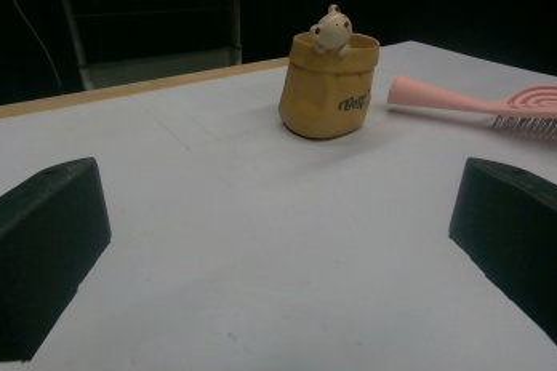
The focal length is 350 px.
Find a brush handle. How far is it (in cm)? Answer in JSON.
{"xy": [412, 91], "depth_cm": 34.4}
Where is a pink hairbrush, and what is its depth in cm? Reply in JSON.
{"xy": [551, 112], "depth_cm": 30.1}
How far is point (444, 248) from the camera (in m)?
0.204
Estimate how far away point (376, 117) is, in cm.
36.1
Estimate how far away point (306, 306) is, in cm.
16.8
